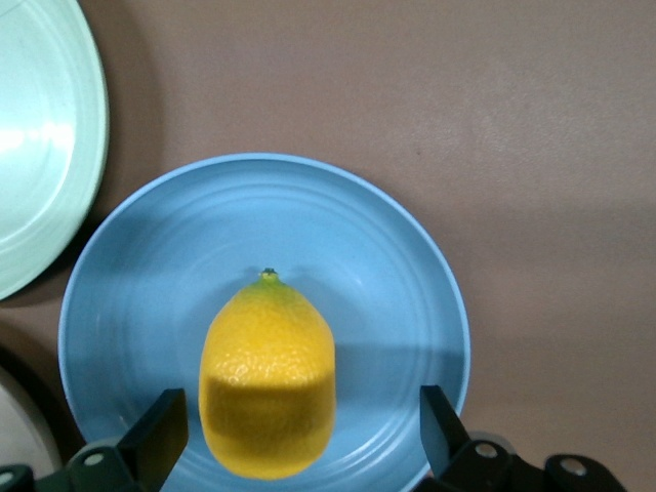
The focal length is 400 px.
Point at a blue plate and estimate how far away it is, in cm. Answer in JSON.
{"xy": [390, 267], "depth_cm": 19.5}
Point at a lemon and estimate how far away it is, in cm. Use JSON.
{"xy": [269, 374], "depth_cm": 15.1}
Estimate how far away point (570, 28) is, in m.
0.190
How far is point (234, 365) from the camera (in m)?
0.154
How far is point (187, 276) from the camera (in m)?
0.201
